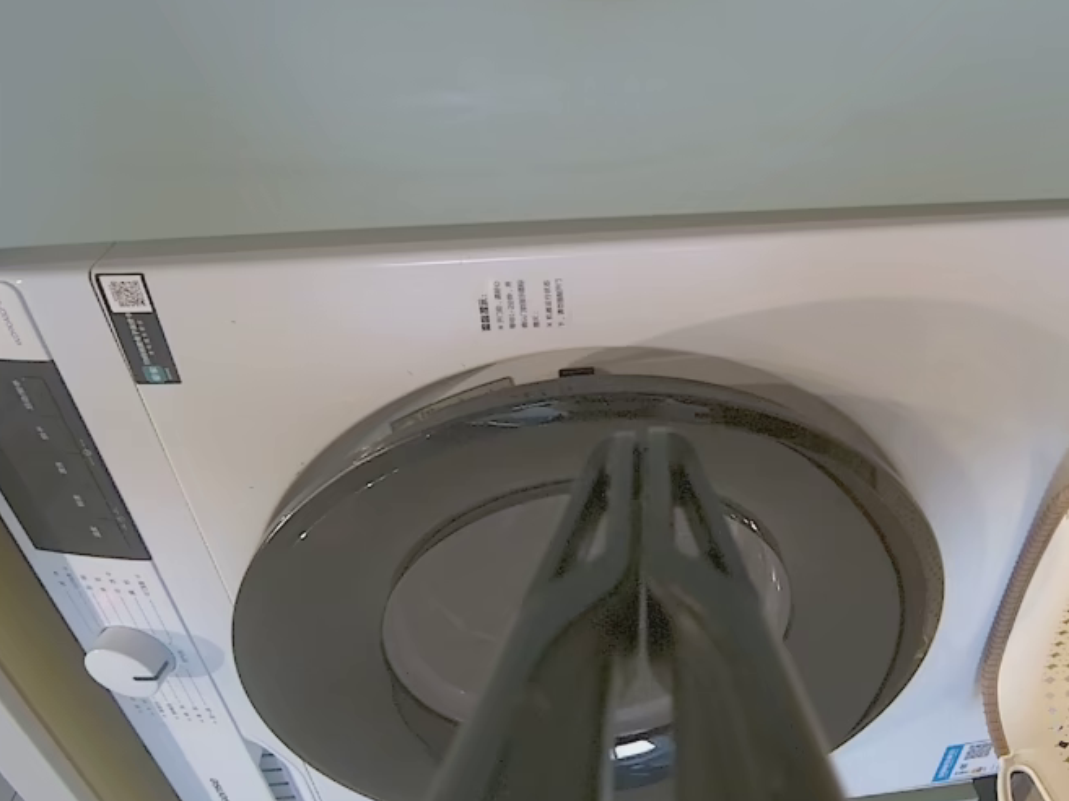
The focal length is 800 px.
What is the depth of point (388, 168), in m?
0.371
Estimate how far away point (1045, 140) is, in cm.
41.1
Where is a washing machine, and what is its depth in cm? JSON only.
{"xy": [280, 424], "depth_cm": 43.7}
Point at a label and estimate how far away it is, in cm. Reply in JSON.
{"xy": [518, 302], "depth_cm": 41.9}
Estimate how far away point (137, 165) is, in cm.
35.0
